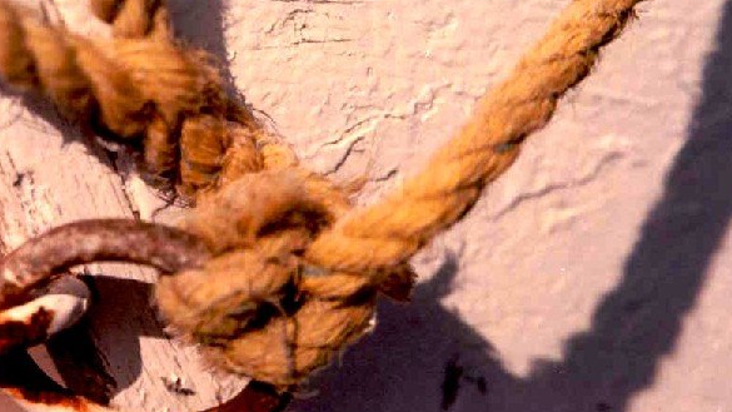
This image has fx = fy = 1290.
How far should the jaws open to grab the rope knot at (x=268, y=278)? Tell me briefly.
Looks like 0.060 m.
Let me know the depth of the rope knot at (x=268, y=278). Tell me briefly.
Estimated at 0.311 m.
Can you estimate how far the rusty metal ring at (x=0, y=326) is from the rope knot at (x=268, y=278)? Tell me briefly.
I get 0.069 m.
